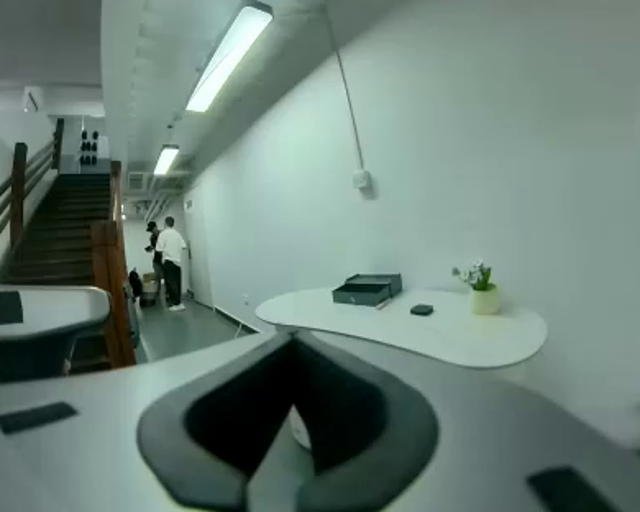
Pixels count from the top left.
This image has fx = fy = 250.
viewer distance to point 176,25	1.08 m.
depth of point 178,242	3.79 m.
Distance (point 191,81, point 265,153)	1.05 m.
point 389,279 camera range	1.16 m.
